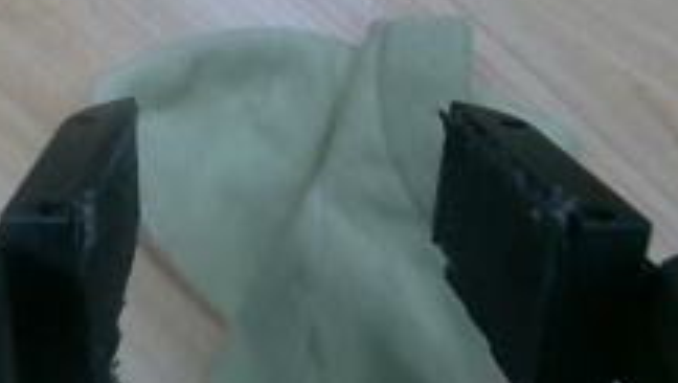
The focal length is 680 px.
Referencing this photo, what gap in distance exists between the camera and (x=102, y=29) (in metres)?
0.17

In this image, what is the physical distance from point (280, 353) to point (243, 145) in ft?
0.15

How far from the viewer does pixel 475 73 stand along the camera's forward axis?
0.570 ft

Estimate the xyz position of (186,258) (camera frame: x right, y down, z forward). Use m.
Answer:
(-0.034, 0.015, 0.152)

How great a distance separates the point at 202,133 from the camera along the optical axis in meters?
0.15

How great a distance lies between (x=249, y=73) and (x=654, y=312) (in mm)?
105

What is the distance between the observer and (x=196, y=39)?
0.15 meters

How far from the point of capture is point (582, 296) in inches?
3.08

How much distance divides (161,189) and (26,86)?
0.151 feet

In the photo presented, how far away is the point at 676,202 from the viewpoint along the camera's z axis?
6.69 inches

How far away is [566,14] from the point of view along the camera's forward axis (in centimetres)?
18.2

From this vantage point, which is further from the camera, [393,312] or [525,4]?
[525,4]

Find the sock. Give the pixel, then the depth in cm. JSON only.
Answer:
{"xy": [296, 284], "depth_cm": 14.7}

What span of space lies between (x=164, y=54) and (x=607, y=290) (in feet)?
0.36

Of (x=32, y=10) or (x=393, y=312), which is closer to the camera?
(x=393, y=312)

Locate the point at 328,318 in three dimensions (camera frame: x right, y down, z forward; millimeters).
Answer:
(-3, 26, 146)

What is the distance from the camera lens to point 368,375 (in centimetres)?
14.6
